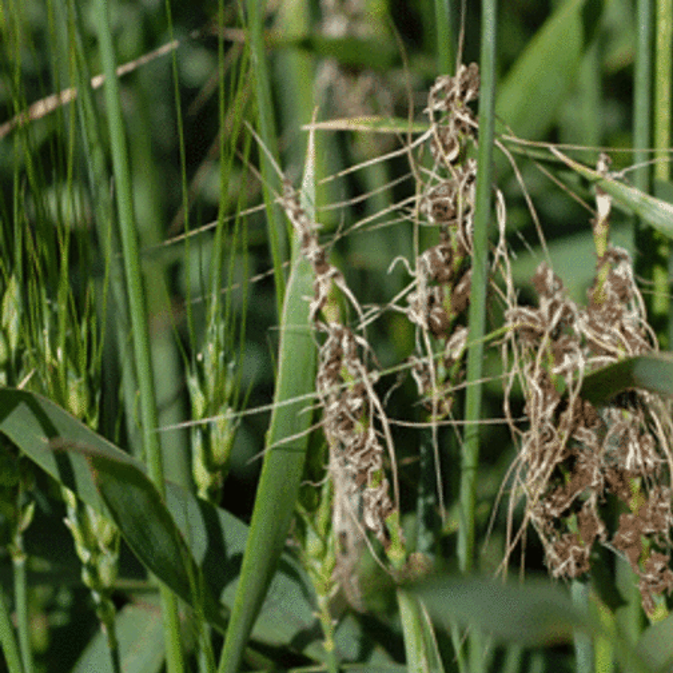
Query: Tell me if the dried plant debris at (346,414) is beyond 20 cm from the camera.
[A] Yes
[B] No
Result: [A]
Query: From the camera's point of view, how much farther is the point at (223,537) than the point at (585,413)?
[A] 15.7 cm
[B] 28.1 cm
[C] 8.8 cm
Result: [C]
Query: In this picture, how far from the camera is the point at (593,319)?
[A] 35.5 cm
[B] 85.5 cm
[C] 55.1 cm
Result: [A]
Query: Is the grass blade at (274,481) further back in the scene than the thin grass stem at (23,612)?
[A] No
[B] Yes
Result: [A]
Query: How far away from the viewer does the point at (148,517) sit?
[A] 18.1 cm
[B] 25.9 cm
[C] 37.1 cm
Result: [C]
